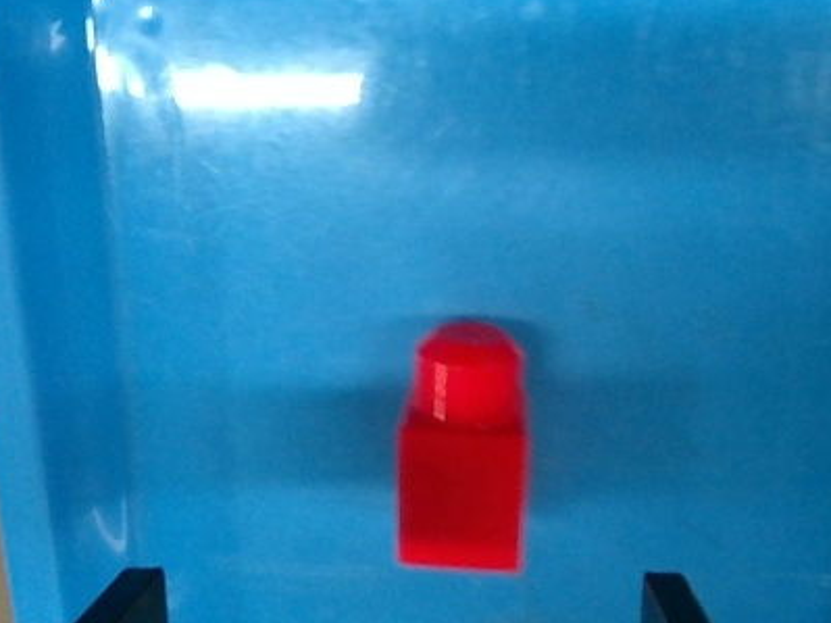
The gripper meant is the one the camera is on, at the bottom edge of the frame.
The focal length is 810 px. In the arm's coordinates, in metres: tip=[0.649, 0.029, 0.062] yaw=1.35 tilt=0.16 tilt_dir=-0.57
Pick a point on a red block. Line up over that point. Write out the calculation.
Red block: pixel (463, 426)
Where the gripper would land: (419, 537)
Offset right in the image ≈ 0.011 m
Offset up in the image ≈ 0.028 m
Image right, in the arm's axes = (cos(yaw), sin(yaw)) = (cos(1.35), sin(1.35)) = (0.219, 0.976)
Image up, in the arm's axes = (-sin(yaw), cos(yaw)) = (-0.976, 0.219)
Move = offset right × image right + offset up × image up = 0.011 × (0.219, 0.976) + 0.028 × (-0.976, 0.219) = (-0.025, 0.017) m
Goal = tip + move = (0.649, 0.029) + (-0.025, 0.017) = (0.624, 0.046) m
Distance to move = √((-0.025)² + 0.017²) = 0.030 m
Already lined up (within 0.02 m)? 0.030 ≥ 0.02, so no
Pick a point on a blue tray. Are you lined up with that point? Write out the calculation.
Blue tray: pixel (727, 109)
Where the gripper would land: (419, 537)
Offset right in the image ≈ 0.075 m
Offset up in the image ≈ 0.101 m
Image right, in the arm's axes = (cos(yaw), sin(yaw)) = (cos(1.35), sin(1.35)) = (0.219, 0.976)
Image up, in the arm's axes = (-sin(yaw), cos(yaw)) = (-0.976, 0.219)
Move = offset right × image right + offset up × image up = 0.075 × (0.219, 0.976) + 0.101 × (-0.976, 0.219) = (-0.082, 0.095) m
Goal = tip + move = (0.649, 0.029) + (-0.082, 0.095) = (0.567, 0.124) m
Distance to move = √((-0.082)² + 0.095²) = 0.125 m
Lined up (within 0.02 m)? 0.125 ≥ 0.02, so no
